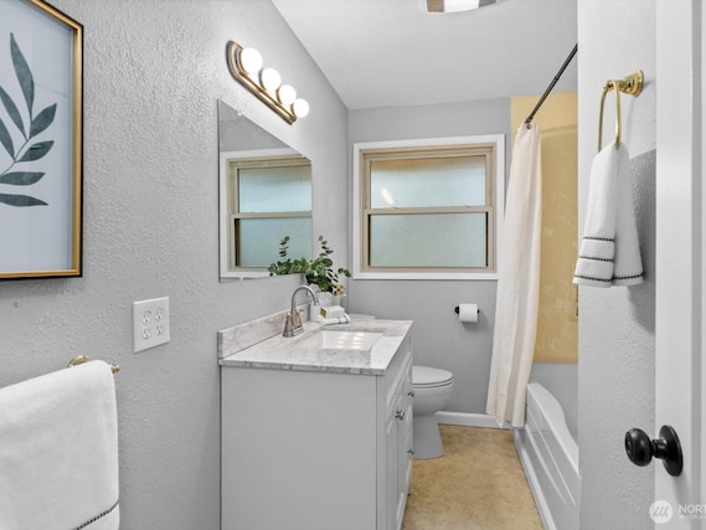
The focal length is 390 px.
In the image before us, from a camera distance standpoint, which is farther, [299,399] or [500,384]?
[500,384]

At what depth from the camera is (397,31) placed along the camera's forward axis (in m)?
2.03

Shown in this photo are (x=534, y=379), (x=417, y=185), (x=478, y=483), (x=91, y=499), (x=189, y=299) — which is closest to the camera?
(x=91, y=499)

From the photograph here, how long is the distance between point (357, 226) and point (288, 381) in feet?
6.17

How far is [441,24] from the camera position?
1968mm

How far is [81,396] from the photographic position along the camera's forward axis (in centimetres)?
73

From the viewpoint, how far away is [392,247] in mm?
3103

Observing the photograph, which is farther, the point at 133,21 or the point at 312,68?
the point at 312,68

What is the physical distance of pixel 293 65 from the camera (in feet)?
6.71

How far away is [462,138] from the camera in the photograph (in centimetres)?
287

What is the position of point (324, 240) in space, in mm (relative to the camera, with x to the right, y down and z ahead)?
(-176, -156, 2473)

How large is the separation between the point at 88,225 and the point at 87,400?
1.26ft

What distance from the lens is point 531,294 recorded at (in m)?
2.44

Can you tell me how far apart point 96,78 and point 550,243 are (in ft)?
8.54

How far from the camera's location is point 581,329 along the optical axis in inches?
41.5

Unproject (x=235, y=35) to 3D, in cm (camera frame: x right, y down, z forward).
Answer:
(-45, -87, 151)

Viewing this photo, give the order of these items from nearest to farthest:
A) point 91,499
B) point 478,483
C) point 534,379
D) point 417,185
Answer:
point 91,499 < point 478,483 < point 534,379 < point 417,185

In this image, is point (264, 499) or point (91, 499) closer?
point (91, 499)

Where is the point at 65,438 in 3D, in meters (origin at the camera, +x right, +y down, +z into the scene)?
(-0.49, 0.30, 0.69)

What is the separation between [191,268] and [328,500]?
87 centimetres

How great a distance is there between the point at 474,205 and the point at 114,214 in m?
2.51

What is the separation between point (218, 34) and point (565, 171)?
2285 mm

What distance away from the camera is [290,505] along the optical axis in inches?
51.5
